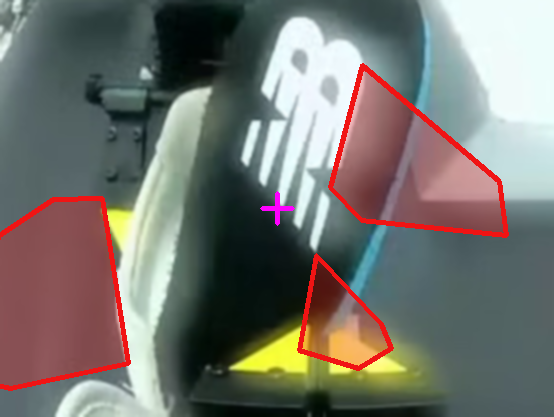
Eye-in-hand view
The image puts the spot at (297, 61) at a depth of 98 millimetres.
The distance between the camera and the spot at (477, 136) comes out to 222 millimetres.
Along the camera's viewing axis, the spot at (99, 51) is 324 millimetres out.
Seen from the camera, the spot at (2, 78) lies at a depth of 299 millimetres.
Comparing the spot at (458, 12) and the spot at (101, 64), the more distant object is the spot at (101, 64).
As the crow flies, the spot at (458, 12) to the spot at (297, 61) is 216 millimetres.
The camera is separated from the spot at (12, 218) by 246 millimetres.
